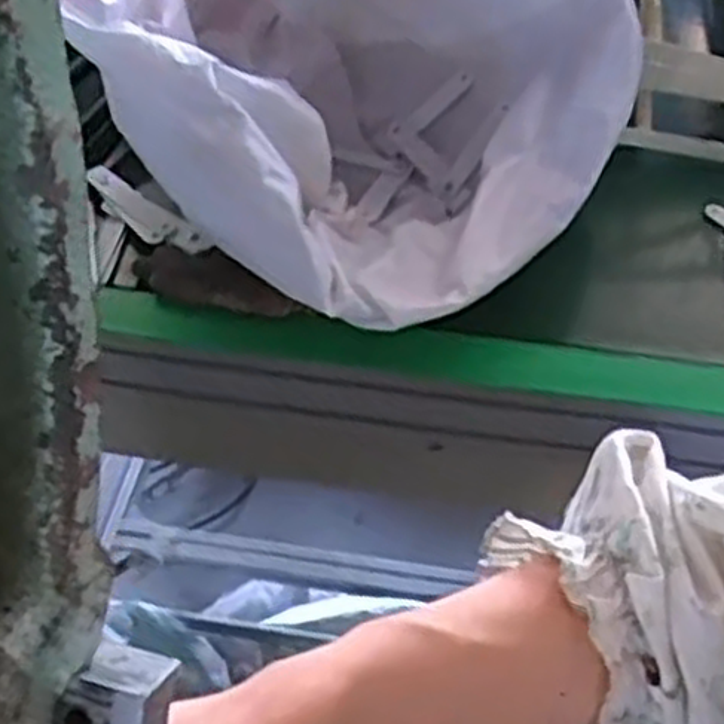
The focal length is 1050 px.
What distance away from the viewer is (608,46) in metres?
0.750

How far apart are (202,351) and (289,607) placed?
0.767 metres

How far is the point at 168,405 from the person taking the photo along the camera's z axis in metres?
0.820

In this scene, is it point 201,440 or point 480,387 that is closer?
point 480,387

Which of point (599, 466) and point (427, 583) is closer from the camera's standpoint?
point (599, 466)

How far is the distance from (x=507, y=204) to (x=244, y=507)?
0.829 meters

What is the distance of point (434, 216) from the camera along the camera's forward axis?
2.642ft

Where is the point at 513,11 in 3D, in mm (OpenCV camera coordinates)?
(113, -261, 770)

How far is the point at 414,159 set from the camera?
0.866m

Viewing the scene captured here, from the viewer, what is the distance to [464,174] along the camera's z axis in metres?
0.830

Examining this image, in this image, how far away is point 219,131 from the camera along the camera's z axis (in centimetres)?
59.9

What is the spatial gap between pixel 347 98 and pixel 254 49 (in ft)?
0.351

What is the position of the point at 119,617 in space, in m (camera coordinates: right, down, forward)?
(-0.301, 0.318, 1.321)

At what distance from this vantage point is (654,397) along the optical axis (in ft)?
2.289

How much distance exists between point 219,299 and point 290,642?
27.14 inches

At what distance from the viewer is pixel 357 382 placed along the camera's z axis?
0.745 metres

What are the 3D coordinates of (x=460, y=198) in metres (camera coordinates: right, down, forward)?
(0.077, -0.129, 0.822)

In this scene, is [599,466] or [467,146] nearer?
[599,466]

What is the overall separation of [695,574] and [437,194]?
536 millimetres

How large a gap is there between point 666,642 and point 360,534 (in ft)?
3.655

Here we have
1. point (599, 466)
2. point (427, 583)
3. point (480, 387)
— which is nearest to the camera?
point (599, 466)

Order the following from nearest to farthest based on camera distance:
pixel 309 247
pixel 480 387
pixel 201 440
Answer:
pixel 309 247 < pixel 480 387 < pixel 201 440

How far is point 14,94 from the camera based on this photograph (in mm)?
159
